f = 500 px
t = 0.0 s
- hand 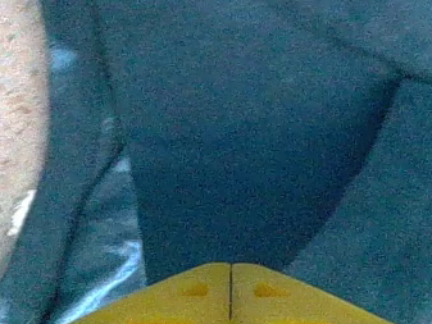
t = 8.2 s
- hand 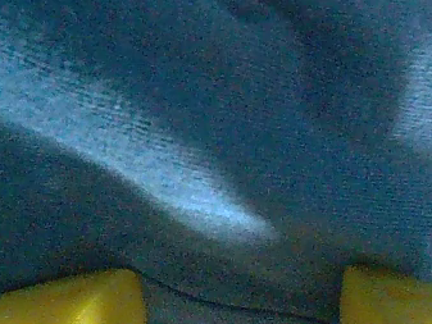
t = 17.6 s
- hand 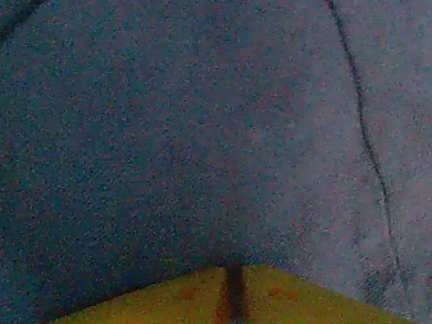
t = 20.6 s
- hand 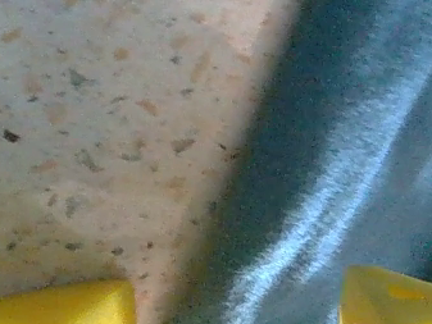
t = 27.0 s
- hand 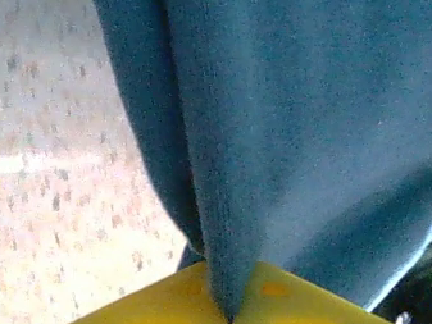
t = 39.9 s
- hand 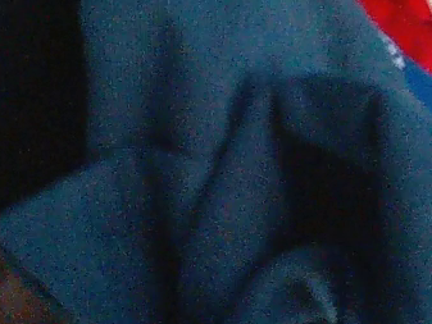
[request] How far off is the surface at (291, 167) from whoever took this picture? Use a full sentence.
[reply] The surface at (291, 167) lies at roughly 78 mm from the camera.
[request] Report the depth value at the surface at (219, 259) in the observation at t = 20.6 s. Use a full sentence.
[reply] The distance between the lens and the surface at (219, 259) in the observation at t = 20.6 s is 92 mm.
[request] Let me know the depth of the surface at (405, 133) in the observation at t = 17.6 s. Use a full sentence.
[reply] The photo places the surface at (405, 133) in the observation at t = 17.6 s at a depth of 98 mm.
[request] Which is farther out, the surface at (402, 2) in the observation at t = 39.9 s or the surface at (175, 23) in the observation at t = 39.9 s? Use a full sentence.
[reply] Of the surface at (402, 2) in the observation at t = 39.9 s and the surface at (175, 23) in the observation at t = 39.9 s, the one farther from the camera is the surface at (402, 2) in the observation at t = 39.9 s.
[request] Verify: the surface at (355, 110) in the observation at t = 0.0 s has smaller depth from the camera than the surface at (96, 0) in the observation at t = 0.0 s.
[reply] no
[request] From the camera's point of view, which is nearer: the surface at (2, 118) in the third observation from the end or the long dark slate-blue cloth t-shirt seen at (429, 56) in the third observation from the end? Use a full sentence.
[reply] The surface at (2, 118) in the third observation from the end and the long dark slate-blue cloth t-shirt seen at (429, 56) in the third observation from the end differ in depth, and the closer of them is the surface at (2, 118) in the third observation from the end.
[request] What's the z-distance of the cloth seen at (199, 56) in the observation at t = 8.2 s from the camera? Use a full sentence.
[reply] Looking through the camera, the cloth seen at (199, 56) in the observation at t = 8.2 s is about 78 mm away.
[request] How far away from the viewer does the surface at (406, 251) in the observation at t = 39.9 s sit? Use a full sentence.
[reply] The surface at (406, 251) in the observation at t = 39.9 s lies at roughly 65 mm from the camera.
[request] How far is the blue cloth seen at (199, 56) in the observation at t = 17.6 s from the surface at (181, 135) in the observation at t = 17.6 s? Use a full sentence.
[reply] The blue cloth seen at (199, 56) in the observation at t = 17.6 s and the surface at (181, 135) in the observation at t = 17.6 s are 13 mm apart.
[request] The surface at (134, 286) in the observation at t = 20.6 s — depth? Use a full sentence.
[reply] Measured from the camera, the surface at (134, 286) in the observation at t = 20.6 s is 88 mm away.
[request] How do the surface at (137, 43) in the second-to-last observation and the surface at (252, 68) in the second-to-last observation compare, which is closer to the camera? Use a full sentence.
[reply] Out of the surface at (137, 43) in the second-to-last observation and the surface at (252, 68) in the second-to-last observation, closest to the camera is the surface at (137, 43) in the second-to-last observation.
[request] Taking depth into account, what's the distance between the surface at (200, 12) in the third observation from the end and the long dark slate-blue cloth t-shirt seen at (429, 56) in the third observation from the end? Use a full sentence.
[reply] The distance separating the surface at (200, 12) in the third observation from the end and the long dark slate-blue cloth t-shirt seen at (429, 56) in the third observation from the end is roughly 44 mm.
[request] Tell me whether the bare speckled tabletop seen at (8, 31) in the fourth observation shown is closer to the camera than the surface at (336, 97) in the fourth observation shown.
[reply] yes
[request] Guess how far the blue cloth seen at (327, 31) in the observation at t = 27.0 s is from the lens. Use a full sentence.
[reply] Relative to the camera, the blue cloth seen at (327, 31) in the observation at t = 27.0 s sits at a depth of 166 mm.
